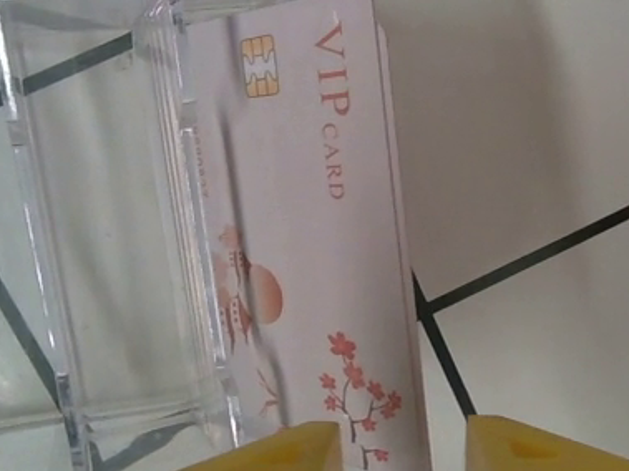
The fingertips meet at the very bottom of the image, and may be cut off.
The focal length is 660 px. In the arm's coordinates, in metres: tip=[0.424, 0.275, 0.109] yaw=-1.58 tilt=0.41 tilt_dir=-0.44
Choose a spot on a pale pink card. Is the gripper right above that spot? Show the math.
Pale pink card: pixel (312, 237)
Where the gripper would land: (372, 379)
Gap right in the picture ≈ -0.010 m
Gap up in the picture ≈ 0.026 m
Picture right, in the arm's axes = (cos(yaw), sin(yaw)) = (cos(-1.58), sin(-1.58)) = (-0.009, -1.000)
Picture up, in the arm's axes = (-sin(yaw), cos(yaw)) = (1.000, -0.009)
Move = gap right * picture right + gap up * picture up = -0.010 * (-0.009, -1.000) + 0.026 * (1.000, -0.009) = (0.026, 0.010) m
Goal = tip + move = (0.424, 0.275) + (0.026, 0.010) = (0.450, 0.285) m
Distance to move = sqrt(0.026^2 + 0.010^2) = 0.028 m
Lined up (within 0.02 m)? 0.028 >= 0.02, so no
